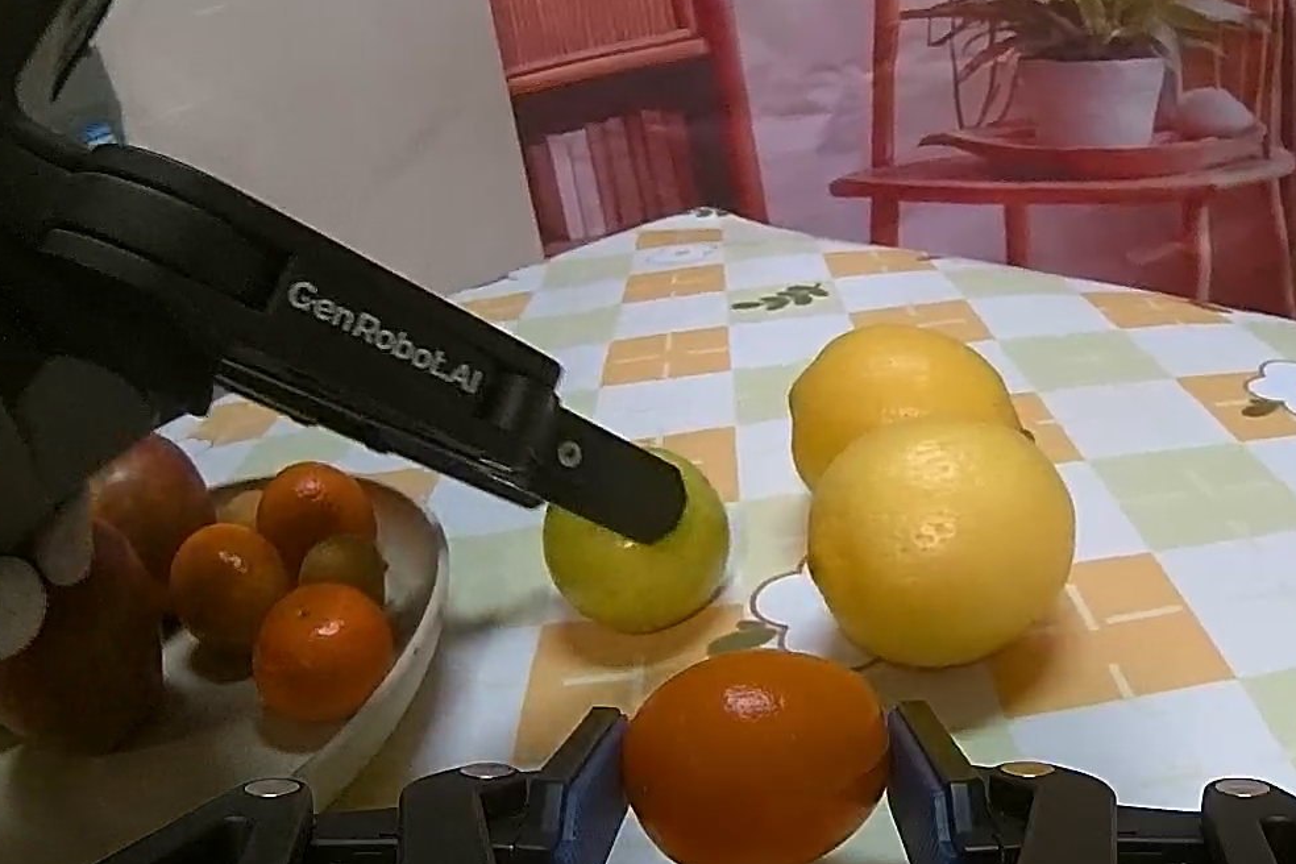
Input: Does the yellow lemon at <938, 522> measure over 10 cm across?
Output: No.
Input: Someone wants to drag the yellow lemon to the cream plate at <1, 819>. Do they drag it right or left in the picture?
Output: Left.
